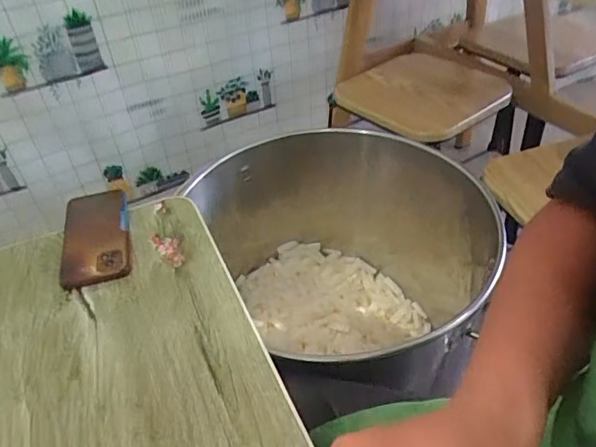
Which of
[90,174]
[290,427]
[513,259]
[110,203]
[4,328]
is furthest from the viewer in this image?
[90,174]

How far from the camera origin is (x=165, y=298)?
1.801 ft

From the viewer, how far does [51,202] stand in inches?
45.25

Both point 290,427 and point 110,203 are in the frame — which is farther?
point 110,203

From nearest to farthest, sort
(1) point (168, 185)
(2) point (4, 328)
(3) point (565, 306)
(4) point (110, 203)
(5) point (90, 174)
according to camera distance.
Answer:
(3) point (565, 306) → (2) point (4, 328) → (4) point (110, 203) → (5) point (90, 174) → (1) point (168, 185)

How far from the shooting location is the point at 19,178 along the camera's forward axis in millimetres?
1095

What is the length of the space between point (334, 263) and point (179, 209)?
0.438 meters

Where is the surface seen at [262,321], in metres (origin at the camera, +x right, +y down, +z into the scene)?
(-0.063, 0.175, 0.902)

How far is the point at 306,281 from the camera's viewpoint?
977 millimetres

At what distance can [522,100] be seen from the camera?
1.012 m

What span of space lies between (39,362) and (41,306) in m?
0.073

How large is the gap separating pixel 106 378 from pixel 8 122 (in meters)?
0.776

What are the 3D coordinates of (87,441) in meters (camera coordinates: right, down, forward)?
(-0.180, 0.186, 0.433)

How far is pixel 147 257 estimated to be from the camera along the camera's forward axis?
606 millimetres

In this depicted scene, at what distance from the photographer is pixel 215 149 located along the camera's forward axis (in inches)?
53.97

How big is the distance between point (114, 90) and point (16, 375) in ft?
2.571

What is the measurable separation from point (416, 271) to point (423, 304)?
7.2 cm

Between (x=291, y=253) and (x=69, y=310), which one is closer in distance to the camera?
(x=69, y=310)

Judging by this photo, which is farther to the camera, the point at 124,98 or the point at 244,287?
the point at 124,98

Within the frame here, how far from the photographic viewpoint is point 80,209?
0.669 m

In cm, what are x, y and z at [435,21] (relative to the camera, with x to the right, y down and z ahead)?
(35.6, -52.3, 131.2)

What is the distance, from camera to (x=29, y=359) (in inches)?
19.83

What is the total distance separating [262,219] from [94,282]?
0.442 meters
